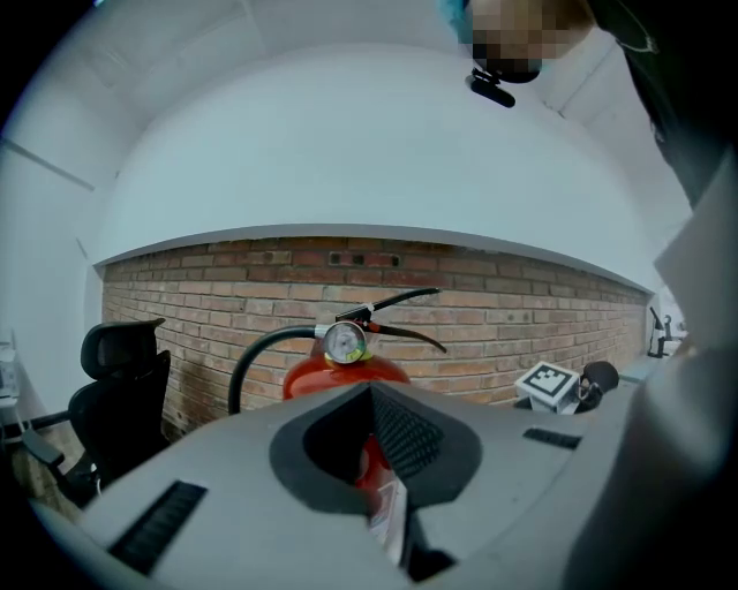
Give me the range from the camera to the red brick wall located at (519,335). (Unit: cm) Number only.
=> 53.7
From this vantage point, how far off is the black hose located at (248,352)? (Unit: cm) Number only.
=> 15.7
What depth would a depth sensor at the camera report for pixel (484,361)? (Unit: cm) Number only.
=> 53.1
